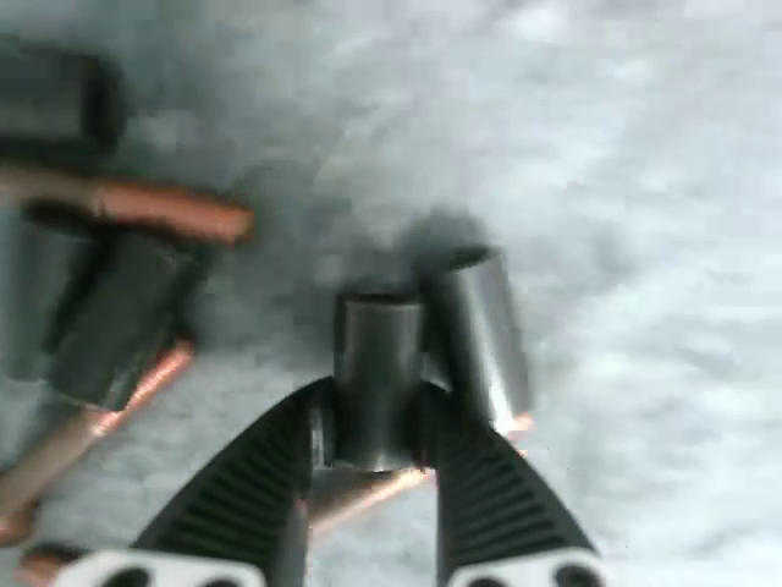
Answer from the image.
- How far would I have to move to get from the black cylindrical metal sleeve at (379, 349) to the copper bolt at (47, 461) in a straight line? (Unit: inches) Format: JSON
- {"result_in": 3.5}
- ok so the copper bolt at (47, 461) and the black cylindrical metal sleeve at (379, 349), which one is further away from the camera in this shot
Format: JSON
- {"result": "copper bolt"}
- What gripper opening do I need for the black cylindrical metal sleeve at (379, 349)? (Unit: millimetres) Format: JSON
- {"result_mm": 17}
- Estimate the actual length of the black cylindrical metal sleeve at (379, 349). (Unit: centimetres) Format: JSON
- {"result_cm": 3.6}
